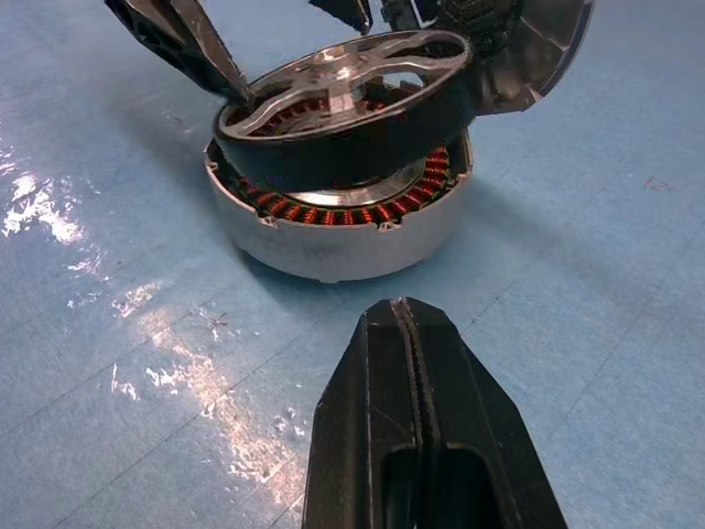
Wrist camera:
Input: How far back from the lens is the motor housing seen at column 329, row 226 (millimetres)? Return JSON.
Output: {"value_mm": 128}
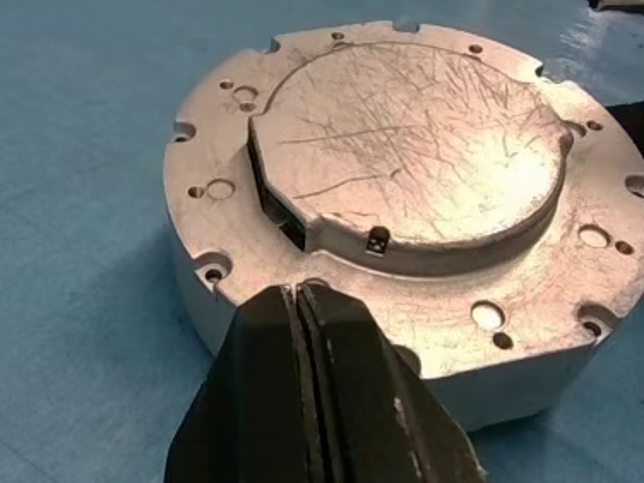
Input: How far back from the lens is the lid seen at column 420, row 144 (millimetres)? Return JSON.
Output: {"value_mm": 131}
